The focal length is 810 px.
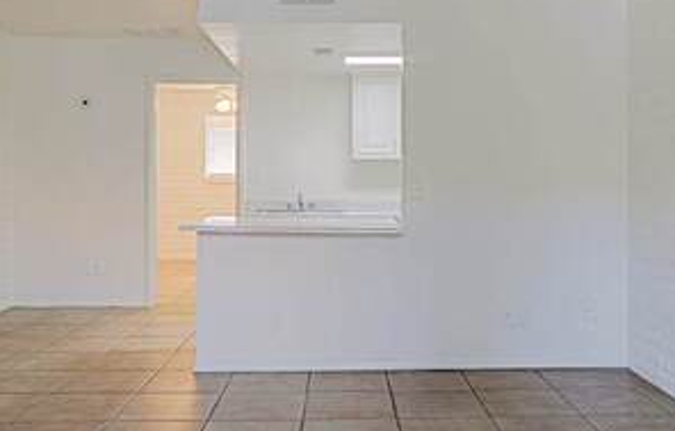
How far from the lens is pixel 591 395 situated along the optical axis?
14.5 feet

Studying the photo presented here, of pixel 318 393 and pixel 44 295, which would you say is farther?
pixel 44 295

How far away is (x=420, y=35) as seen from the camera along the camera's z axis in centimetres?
492

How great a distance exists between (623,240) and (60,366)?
3.64 m

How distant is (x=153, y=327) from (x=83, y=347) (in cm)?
81

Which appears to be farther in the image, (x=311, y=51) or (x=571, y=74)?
(x=311, y=51)

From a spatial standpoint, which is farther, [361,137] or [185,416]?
[361,137]

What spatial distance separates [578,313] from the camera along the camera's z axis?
197 inches

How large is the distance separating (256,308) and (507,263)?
1.58m

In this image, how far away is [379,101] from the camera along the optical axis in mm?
7223

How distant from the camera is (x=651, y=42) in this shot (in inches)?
178

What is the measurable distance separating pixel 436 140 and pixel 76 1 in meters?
2.89

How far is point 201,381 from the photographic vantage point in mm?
4914

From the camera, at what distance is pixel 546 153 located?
4.95 meters

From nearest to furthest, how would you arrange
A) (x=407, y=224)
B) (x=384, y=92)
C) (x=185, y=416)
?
(x=185, y=416)
(x=407, y=224)
(x=384, y=92)

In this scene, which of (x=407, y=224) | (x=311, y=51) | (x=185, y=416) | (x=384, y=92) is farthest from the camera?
(x=384, y=92)

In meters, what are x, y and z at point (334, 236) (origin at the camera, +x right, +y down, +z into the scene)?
(-0.01, 0.12, 5.08)

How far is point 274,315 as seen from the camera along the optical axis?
5130 mm

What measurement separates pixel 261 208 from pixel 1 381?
2972mm

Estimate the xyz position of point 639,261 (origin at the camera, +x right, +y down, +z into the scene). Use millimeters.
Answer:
(1825, 273, 4769)

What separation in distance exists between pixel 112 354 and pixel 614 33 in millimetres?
3920

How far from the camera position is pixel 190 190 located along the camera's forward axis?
37.9 feet

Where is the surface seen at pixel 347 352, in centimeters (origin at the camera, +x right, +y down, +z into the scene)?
(8, 84, 511)
